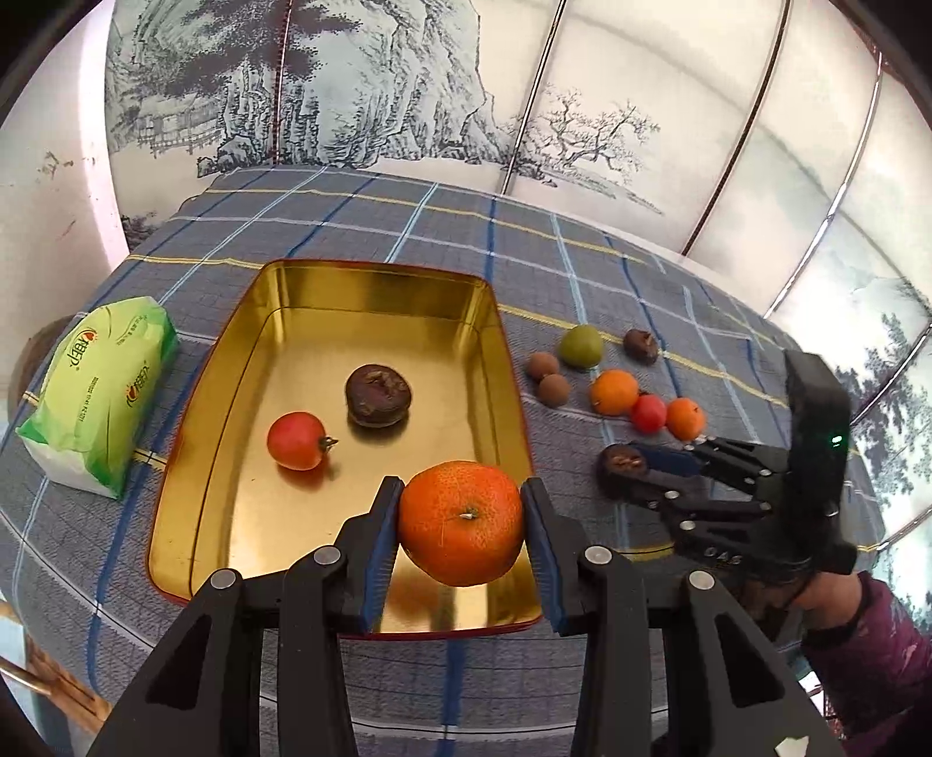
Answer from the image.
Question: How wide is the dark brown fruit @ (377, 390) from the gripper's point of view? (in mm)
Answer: 39 mm

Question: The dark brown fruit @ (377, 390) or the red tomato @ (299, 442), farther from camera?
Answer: the dark brown fruit

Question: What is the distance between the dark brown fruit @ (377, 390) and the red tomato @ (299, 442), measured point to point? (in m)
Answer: 0.056 m

